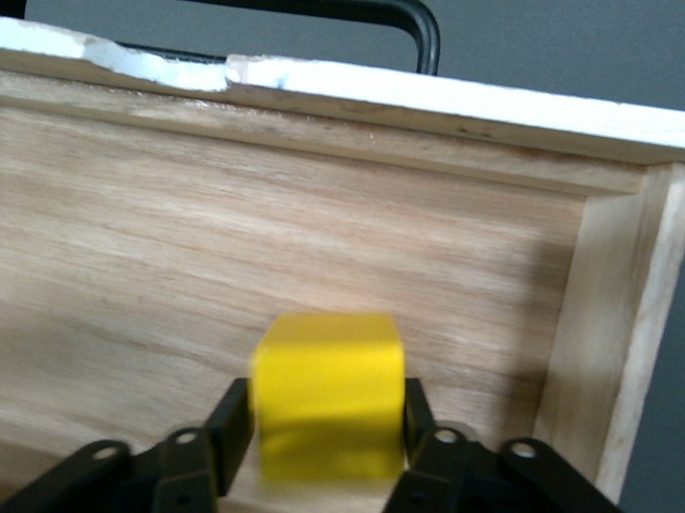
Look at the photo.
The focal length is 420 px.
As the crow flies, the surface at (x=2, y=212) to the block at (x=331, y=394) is 179 millimetres.
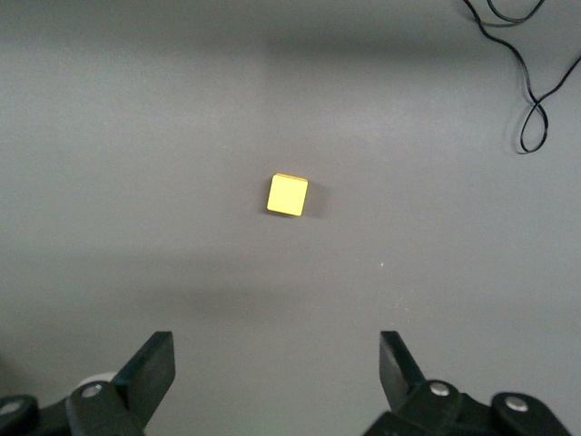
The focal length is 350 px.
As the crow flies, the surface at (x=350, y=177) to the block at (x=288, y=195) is 110 millimetres.
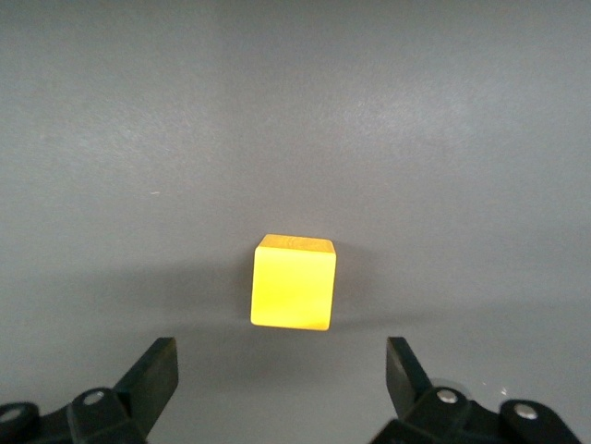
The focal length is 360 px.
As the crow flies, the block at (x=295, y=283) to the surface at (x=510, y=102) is 200 millimetres.
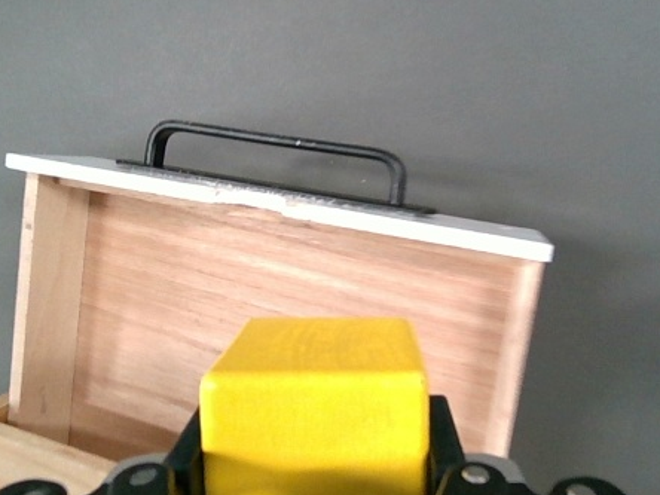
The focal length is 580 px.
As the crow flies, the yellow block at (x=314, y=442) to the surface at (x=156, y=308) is 314 millimetres.
